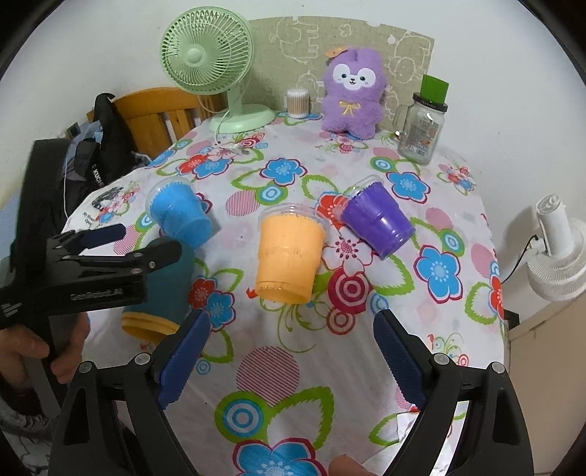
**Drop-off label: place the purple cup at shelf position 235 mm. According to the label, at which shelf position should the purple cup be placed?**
The purple cup should be placed at shelf position 235 mm.

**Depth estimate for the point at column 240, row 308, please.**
roughly 22.8 cm

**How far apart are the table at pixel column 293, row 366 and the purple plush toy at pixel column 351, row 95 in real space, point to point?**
roughly 47.8 cm

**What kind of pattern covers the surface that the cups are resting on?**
The surface has a colourful floral pattern on a white background.

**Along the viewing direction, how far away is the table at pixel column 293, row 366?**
roughly 19.3 cm

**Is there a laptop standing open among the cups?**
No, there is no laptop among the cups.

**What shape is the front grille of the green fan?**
Round, like a circle

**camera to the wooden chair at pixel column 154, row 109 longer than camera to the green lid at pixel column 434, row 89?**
yes

